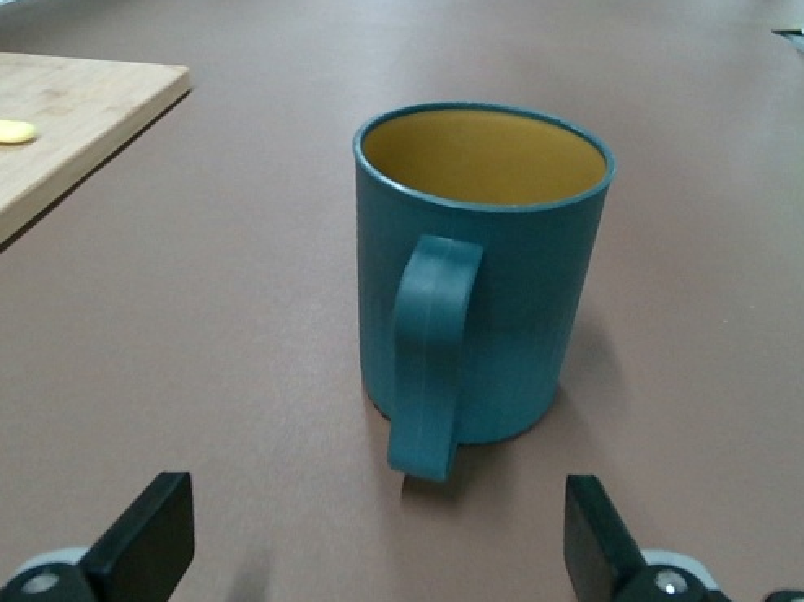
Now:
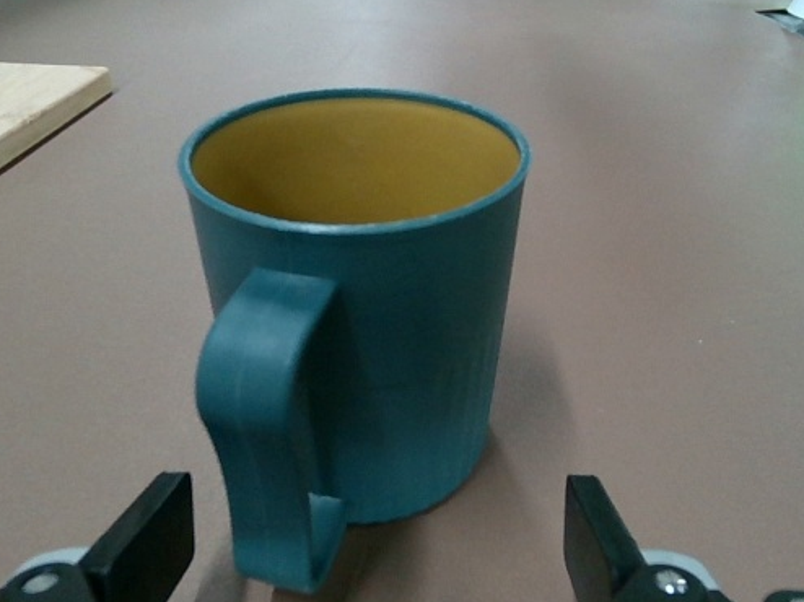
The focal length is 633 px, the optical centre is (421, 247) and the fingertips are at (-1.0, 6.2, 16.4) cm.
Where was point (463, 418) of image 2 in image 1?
[549, 364]
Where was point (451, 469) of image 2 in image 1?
[534, 405]
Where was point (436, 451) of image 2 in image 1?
[528, 388]
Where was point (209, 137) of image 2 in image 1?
[369, 133]
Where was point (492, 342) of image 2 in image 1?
[573, 307]
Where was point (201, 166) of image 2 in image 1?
[369, 156]
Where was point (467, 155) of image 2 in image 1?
[557, 159]
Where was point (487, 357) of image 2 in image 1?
[569, 317]
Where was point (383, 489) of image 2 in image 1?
[484, 416]
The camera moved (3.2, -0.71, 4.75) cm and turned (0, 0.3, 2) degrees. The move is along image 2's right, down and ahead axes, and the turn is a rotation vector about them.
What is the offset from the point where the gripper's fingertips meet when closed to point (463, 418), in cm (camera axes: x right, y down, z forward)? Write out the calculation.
Same point in image 1: (549, 364)
Lens distortion: small
With the camera's turn undone = (549, 364) rotated by (0, -0.3, -2) degrees = (550, 359)
Disparity in x = 550 - 463 = 87 px
Pixels from centre = 550 - 421 = 129 px
Depth = (focal length · move right - pixels from centre · move ahead) / disparity = (633 · 3.2 - 129 · 4.75) / 87 = (2025.6 - 612.75) / 87 = 1412.85 / 87 = 16.2 cm
Right of the camera = (x - centre x) · depth / focal length = (463 - 421) · 16.2 / 633 = 1.1 cm
Down from the camera = (y - centre y) · depth / focal length = (418 - 247) · 16.2 / 633 = 4.4 cm
Offset = (right, down, depth) - fingertips = (1.1, 4.4, 16.2) - (-1.0, 6.2, 16.4) = (2.1, -1.8, -0.2) cm
Between the fingers? maybe
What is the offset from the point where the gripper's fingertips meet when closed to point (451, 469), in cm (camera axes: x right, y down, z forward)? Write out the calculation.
Same point in image 1: (534, 405)
Lens distortion: small
With the camera's turn undone = (534, 405) rotated by (0, -0.3, -2) degrees = (536, 401)
Disparity in x = 536 - 451 = 85 px
Pixels from centre = 536 - 421 = 115 px
Depth = (focal length · move right - pixels from centre · move ahead) / disparity = (633 · 3.2 - 115 · 4.75) / 85 = (2025.6 - 546.25) / 85 = 1479.35 / 85 = 17.4 cm
Right of the camera = (x - centre x) · depth / focal length = (451 - 421) · 17.4 / 633 = 0.8 cm
Down from the camera = (y - centre y) · depth / focal length = (469 - 247) · 17.4 / 633 = 6.1 cm
Offset = (right, down, depth) - fingertips = (0.8, 6.1, 17.4) - (-1.0, 6.2, 16.4) = (1.8, -0.1, 1.0) cm
Between the fingers? maybe
